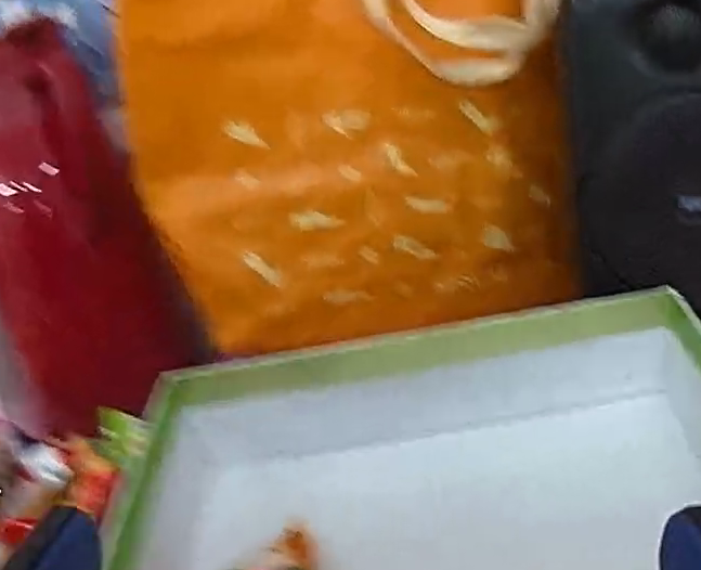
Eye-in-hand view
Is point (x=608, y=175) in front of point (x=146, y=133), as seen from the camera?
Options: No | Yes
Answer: Yes
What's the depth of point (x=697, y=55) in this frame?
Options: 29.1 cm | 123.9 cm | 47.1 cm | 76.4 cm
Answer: 29.1 cm
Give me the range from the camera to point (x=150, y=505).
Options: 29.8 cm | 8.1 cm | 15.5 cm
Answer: 29.8 cm
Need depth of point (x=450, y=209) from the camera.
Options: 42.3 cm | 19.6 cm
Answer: 42.3 cm
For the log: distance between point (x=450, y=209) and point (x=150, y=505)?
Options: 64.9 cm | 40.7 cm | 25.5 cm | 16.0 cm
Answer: 25.5 cm
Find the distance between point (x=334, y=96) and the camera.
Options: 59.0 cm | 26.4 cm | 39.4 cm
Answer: 39.4 cm
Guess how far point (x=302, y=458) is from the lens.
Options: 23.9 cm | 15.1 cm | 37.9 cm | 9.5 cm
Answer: 37.9 cm
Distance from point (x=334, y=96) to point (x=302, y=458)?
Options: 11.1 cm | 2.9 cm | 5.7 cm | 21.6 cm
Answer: 21.6 cm
